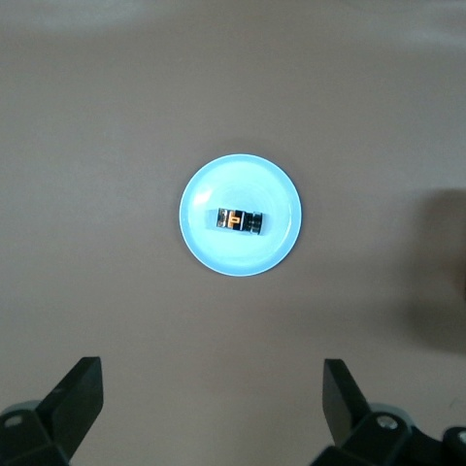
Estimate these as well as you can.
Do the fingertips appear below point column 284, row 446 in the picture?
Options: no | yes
no
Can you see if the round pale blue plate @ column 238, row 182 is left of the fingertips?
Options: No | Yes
No
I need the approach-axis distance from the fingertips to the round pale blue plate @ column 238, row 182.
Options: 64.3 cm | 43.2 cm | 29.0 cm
43.2 cm
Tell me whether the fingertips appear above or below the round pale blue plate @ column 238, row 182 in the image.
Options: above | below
below
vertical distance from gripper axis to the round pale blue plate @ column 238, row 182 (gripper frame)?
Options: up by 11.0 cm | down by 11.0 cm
up by 11.0 cm
